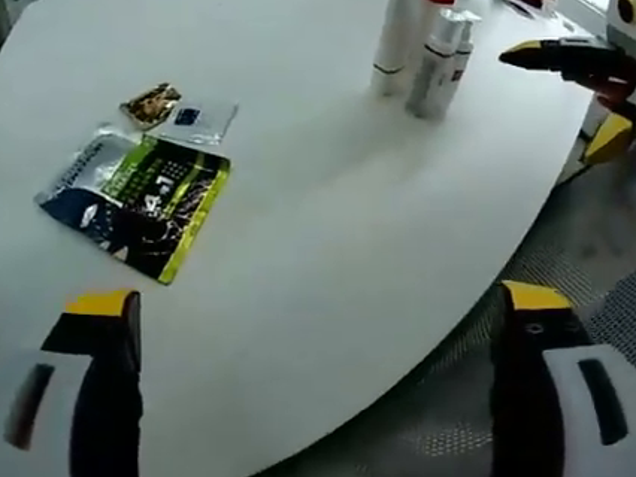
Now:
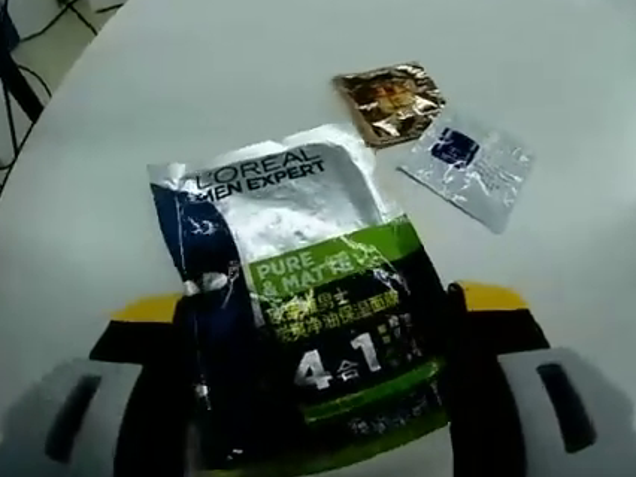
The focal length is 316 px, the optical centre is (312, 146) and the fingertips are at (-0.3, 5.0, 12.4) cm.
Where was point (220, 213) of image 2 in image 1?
[75, 187]
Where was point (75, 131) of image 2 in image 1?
out of view
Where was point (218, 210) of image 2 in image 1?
[73, 187]
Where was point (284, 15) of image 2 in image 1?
[89, 77]
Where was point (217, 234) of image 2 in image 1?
[77, 195]
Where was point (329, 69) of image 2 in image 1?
[117, 100]
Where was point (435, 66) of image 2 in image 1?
[177, 80]
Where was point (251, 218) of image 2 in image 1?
[90, 179]
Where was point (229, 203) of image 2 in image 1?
[76, 182]
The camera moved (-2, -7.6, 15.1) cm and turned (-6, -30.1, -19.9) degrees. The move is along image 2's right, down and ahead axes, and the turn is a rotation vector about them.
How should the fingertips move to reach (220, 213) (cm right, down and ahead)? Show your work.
Same point in image 1: (75, 187)
Lens distortion: too large to triangulate
Depth by eye ≈ 14.1 cm
Right of the camera ≈ -4.3 cm
Down from the camera ≈ 3.2 cm
From the fingertips = (right, down, depth) - fingertips = (-4.3, 3.2, 14.1) - (-0.3, 5.0, 12.4) = (-4.0, -1.8, 1.7) cm
Between the fingers? no
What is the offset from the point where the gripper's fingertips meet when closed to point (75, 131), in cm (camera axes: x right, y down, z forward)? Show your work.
Same point in image 1: out of view, so can't triangulate
Depth by eye ≈ 19.3 cm
Right of the camera ≈ -18.2 cm
Down from the camera ≈ -1.1 cm
From the fingertips = (right, down, depth) - fingertips = (-18.2, -1.1, 19.3) - (-0.3, 5.0, 12.4) = (-17.9, -6.1, 6.9) cm
Between the fingers? no
